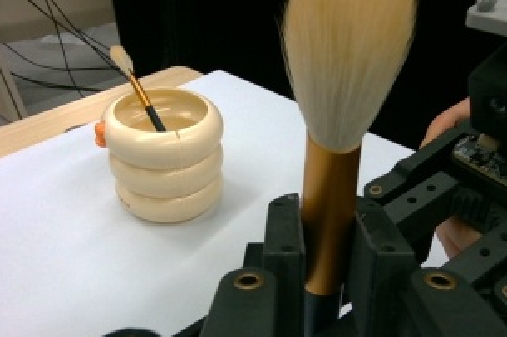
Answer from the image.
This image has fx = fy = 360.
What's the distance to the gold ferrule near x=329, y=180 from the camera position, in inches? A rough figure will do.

Close to 3 inches.

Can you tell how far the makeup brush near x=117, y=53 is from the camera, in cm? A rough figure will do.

Approximately 30 centimeters.

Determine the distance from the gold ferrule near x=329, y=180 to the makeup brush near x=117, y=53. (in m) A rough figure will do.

Around 0.30 meters.

